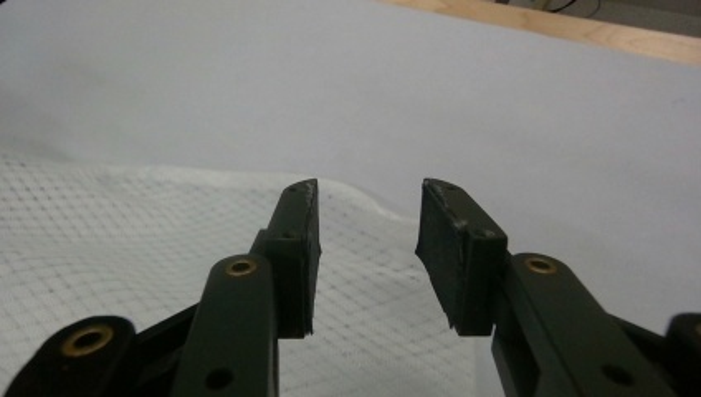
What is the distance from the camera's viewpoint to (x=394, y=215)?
7.86 inches

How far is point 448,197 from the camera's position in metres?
0.089

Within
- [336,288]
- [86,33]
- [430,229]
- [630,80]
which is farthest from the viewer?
[86,33]

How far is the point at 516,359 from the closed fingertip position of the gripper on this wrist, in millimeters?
57

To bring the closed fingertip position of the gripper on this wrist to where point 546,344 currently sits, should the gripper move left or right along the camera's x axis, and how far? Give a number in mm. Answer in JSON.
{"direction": "right", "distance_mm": 20}

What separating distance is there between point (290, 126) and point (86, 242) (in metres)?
0.147

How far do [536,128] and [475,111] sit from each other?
37mm

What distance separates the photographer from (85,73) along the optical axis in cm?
33.4

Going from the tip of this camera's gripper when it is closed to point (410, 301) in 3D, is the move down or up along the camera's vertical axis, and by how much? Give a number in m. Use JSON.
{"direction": "down", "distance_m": 0.044}

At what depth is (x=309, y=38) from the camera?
30.1 cm

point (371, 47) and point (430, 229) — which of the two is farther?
point (371, 47)

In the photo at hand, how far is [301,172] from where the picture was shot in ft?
0.747

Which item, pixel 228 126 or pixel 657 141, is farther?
pixel 228 126

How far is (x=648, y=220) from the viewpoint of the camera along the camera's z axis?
0.174 m

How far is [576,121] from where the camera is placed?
0.211 m

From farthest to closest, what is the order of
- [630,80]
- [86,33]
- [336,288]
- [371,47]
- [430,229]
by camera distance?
1. [86,33]
2. [371,47]
3. [630,80]
4. [336,288]
5. [430,229]

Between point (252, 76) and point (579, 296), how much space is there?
280 mm

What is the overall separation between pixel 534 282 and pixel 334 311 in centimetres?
12.8

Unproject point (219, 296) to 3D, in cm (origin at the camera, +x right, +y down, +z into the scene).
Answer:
(-2.3, 1.7, 6.2)

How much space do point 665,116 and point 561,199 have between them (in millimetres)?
83

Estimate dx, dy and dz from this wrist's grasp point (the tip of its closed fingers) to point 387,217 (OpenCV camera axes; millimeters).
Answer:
(12, 4, 88)

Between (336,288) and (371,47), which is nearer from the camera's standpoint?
(336,288)

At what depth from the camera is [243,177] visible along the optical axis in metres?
0.233

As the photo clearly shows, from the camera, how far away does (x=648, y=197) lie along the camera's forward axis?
180 millimetres

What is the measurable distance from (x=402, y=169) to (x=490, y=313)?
0.478 ft

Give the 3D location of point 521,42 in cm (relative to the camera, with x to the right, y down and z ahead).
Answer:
(12.2, -11.1, 25.4)

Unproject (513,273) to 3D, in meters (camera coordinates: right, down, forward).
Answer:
(0.031, 0.014, 0.068)
